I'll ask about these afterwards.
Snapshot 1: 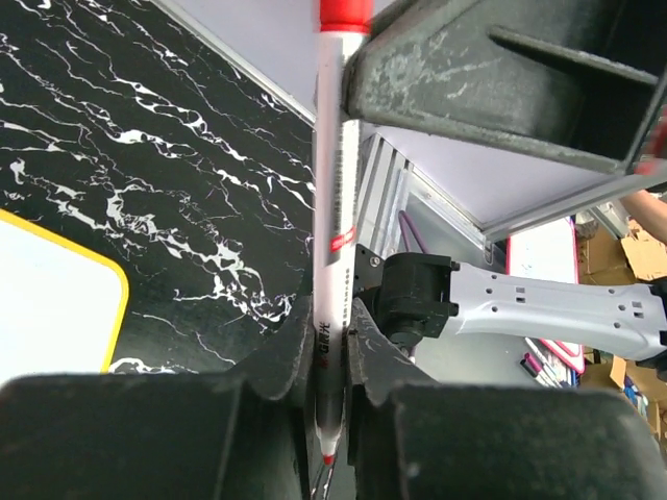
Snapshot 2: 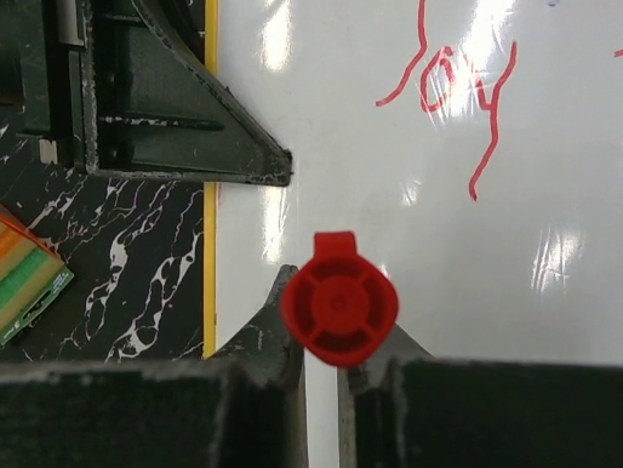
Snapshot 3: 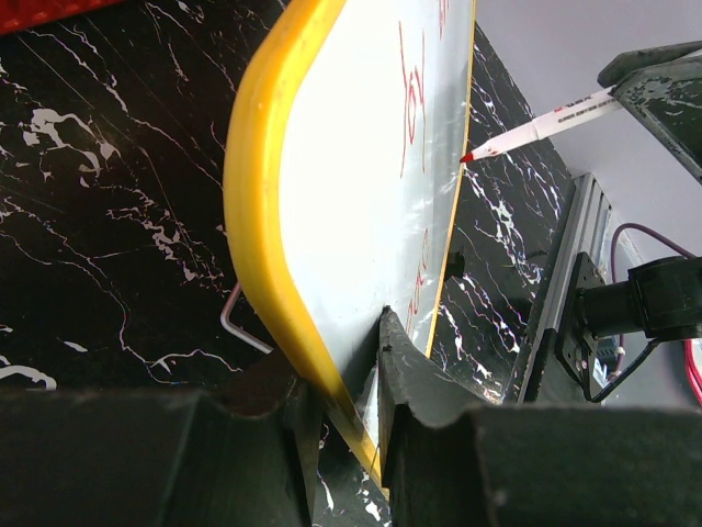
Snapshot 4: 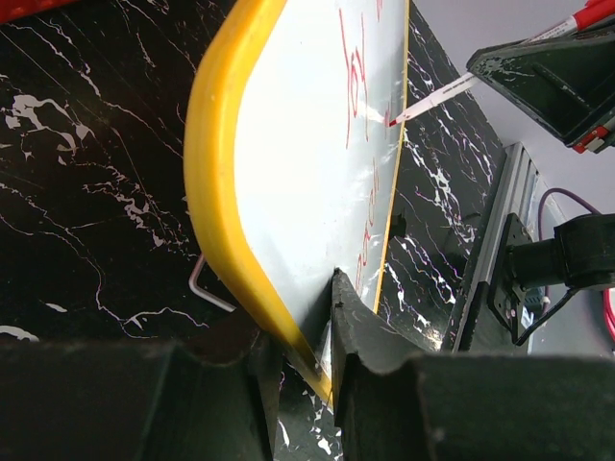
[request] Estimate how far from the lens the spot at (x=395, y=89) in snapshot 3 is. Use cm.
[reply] Estimated at 13.1 cm.
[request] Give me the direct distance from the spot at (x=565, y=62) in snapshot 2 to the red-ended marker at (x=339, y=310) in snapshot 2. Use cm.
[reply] approx 15.4 cm
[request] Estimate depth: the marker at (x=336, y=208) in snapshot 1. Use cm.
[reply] It's roughly 9.6 cm from the lens.
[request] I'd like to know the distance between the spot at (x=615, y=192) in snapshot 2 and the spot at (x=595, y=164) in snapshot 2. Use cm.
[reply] It's about 1.2 cm.
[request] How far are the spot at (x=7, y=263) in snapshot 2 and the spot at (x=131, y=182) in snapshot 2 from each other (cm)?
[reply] Around 11.3 cm, point to point.
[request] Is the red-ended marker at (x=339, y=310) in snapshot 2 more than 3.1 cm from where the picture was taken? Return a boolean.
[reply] True
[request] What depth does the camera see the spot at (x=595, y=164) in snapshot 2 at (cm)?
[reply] Looks like 16.8 cm.
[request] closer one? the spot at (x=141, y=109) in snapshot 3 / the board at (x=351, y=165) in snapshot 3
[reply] The board at (x=351, y=165) in snapshot 3 is closer.
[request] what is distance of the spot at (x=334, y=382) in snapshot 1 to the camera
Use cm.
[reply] Maybe 11.6 cm.
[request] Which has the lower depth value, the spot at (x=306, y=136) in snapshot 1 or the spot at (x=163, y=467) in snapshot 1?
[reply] Going with the spot at (x=163, y=467) in snapshot 1.
